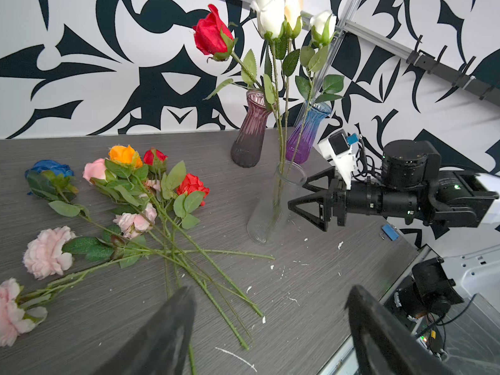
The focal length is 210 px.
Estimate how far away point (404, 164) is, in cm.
30.1
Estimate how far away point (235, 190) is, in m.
0.627
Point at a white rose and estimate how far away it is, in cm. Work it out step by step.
Position in the image: (270, 12)
Opposite edges: (257, 19), (284, 19)
Size in the image = 284 − 257 = 27 px
Physical size ≈ 3.9 cm
Distance = focal length × physical size ÷ size in the image = 210 × 3.9 ÷ 27 = 30.3 cm
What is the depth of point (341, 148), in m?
0.361
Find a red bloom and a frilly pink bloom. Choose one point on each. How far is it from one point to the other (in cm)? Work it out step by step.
Red bloom: at (210, 43), depth ≈ 30.6 cm
Frilly pink bloom: at (45, 260), depth ≈ 32.3 cm
Gap across the image ≈ 40.0 cm
Depth gap = 32.3 − 30.6 = 1.7 cm
Straight-line distance = √(gap across the image² + depth gap²) = √(40.0² + 1.7²) = 40.0 cm
